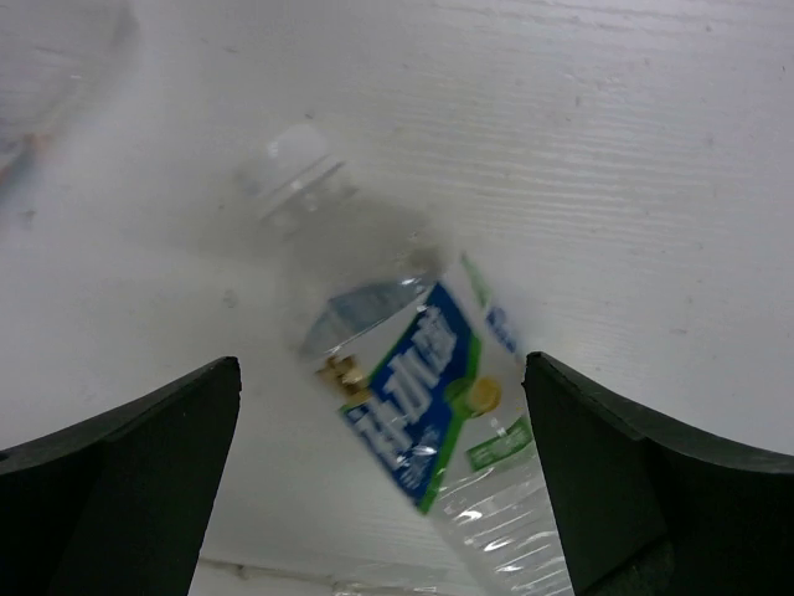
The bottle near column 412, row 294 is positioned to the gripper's right.
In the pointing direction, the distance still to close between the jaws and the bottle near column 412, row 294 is 0.051 m.
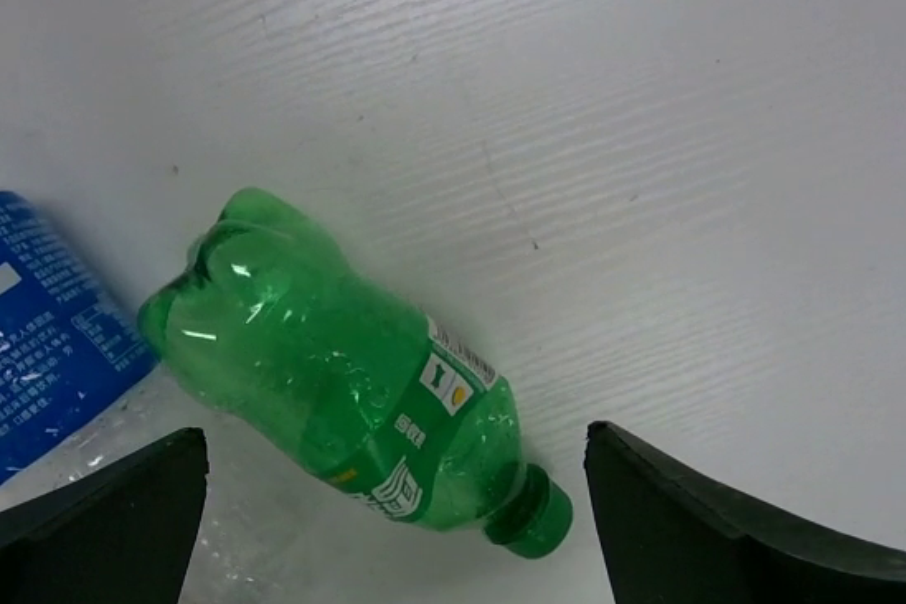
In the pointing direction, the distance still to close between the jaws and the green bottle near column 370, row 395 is 0.029 m.
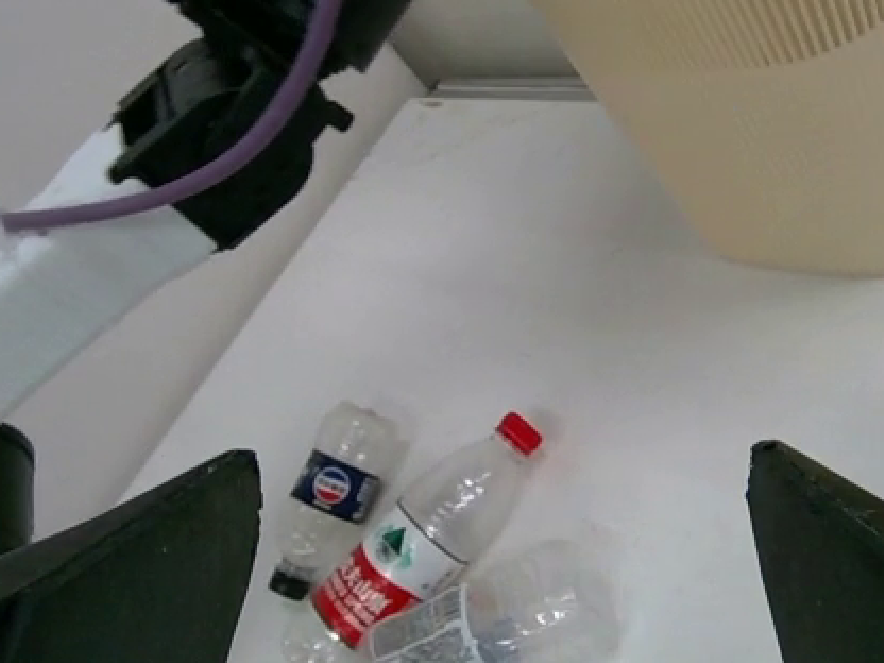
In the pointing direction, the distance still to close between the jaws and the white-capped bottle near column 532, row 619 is 0.129 m.
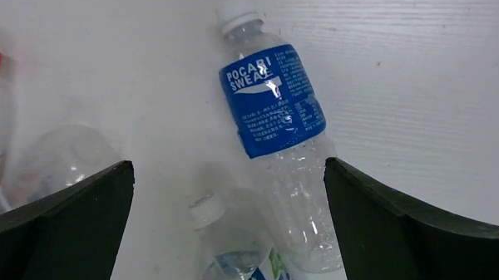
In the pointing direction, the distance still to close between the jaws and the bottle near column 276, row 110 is 0.071 m.
